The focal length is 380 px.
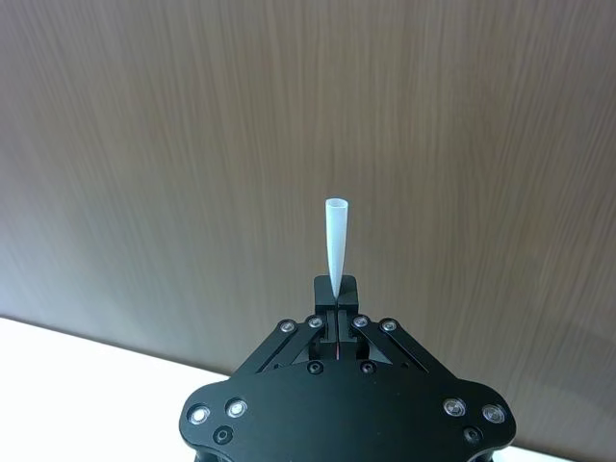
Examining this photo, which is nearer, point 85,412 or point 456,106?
point 456,106

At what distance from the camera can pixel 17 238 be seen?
0.428 metres

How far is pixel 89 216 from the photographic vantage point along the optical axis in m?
0.368

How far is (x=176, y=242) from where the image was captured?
35.0cm

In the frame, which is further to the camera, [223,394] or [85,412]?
[85,412]

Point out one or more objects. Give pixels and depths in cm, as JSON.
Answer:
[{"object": "straw", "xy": [336, 242], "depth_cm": 16.0}]

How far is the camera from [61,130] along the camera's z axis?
12.63 inches

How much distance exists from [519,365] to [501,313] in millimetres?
57

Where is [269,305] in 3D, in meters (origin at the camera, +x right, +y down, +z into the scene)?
(-0.038, 0.070, 0.357)

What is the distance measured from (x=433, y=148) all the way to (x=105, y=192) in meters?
0.286

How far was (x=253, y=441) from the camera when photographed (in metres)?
0.098

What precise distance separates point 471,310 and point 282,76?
0.721ft

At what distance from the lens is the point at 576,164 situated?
0.216m

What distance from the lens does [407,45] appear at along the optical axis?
211mm

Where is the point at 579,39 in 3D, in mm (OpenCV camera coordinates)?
(135, -95, 187)

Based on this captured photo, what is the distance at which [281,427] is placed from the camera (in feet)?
0.331

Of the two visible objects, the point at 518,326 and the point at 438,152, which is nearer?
the point at 438,152

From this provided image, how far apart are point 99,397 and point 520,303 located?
1.468 ft
